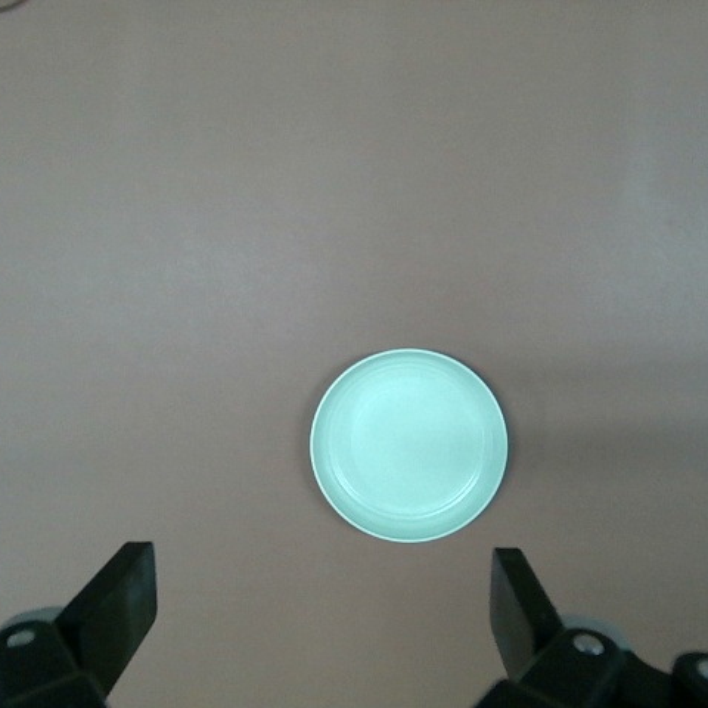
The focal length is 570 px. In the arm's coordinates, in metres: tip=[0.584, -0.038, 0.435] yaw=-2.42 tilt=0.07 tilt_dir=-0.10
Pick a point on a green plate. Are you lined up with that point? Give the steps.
Green plate: pixel (409, 446)
Going straight down, the gripper lands at: (370, 403)
Offset right in the image ≈ 0.040 m
Offset up in the image ≈ -0.046 m
Image right, in the arm's axes = (cos(yaw), sin(yaw)) = (cos(-2.42), sin(-2.42)) = (-0.751, -0.661)
Image up, in the arm's axes = (-sin(yaw), cos(yaw)) = (0.661, -0.751)
Move = offset right * image right + offset up * image up = 0.040 * (-0.751, -0.661) + (-0.046) * (0.661, -0.751) = (-0.060, 0.008) m
Target = tip + move = (0.584, -0.038) + (-0.060, 0.008) = (0.524, -0.030) m
Length of the move = sqrt((-0.060)^2 + 0.008^2) = 0.061 m
Lined up (within 0.02 m)? 0.061 >= 0.02, so no
